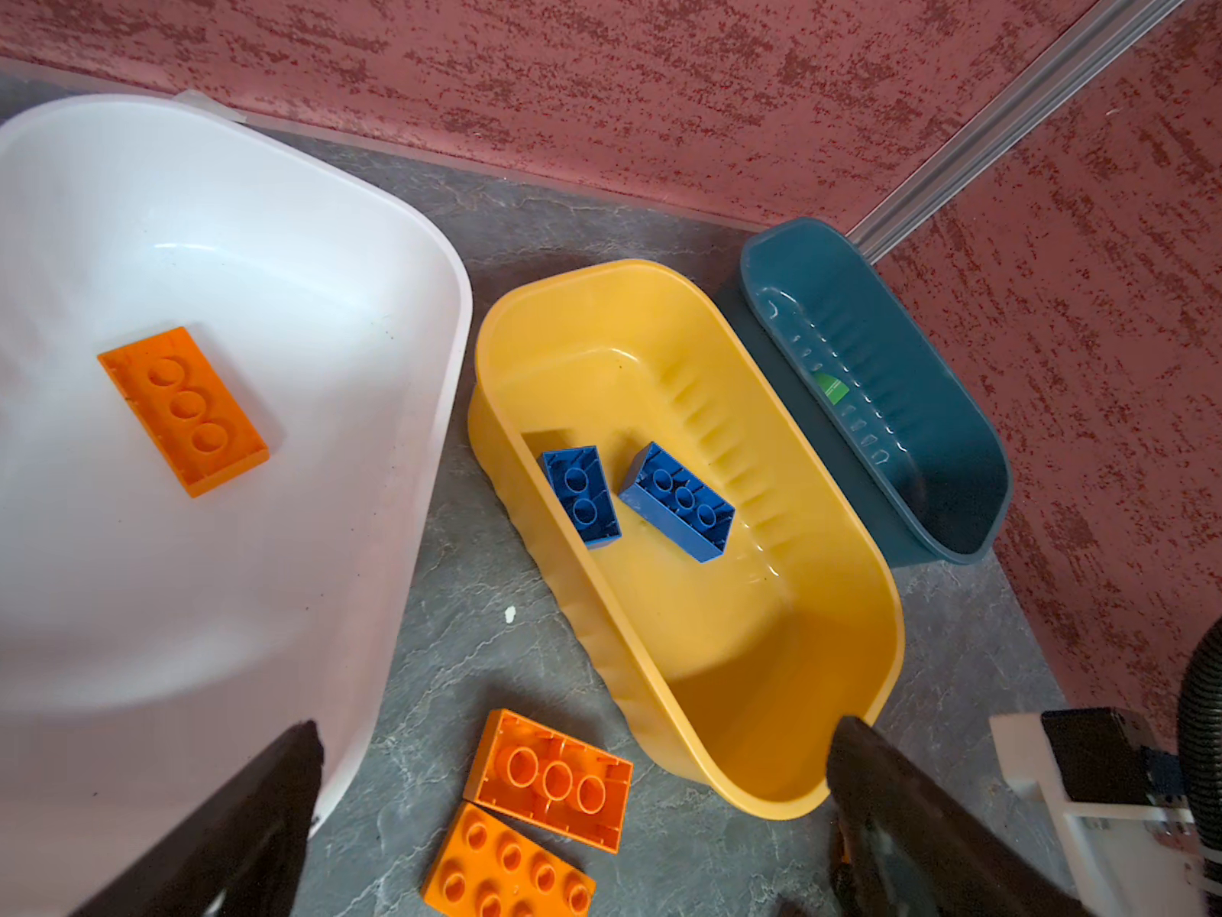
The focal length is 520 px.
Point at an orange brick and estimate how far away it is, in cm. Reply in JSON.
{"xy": [191, 415], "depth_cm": 20.9}
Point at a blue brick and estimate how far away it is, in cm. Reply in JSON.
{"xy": [664, 491], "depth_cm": 28.7}
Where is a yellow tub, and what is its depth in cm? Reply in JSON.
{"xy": [745, 647], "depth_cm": 29.6}
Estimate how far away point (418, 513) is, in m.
0.181
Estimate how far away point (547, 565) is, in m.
0.242
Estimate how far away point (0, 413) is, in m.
0.189
